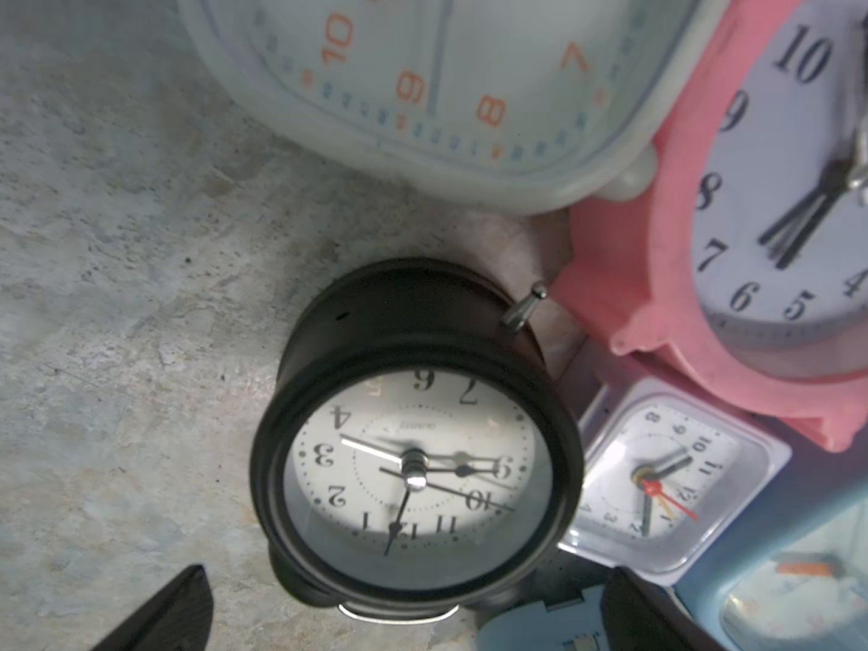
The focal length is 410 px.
Operator: If you cut out the pale square plastic clock at pixel column 430, row 50 and the pink round plastic clock at pixel column 840, row 183 and pasted them in a row reversing their left-to-right order, which would be leftmost, the pale square plastic clock at pixel column 430, row 50 or the pink round plastic clock at pixel column 840, row 183?
Robot: the pink round plastic clock
Operator: If a robot correctly reported which side of the pale square plastic clock at pixel column 430, row 50 the pink round plastic clock at pixel column 840, row 183 is on, what did it report, right or left?
Robot: right
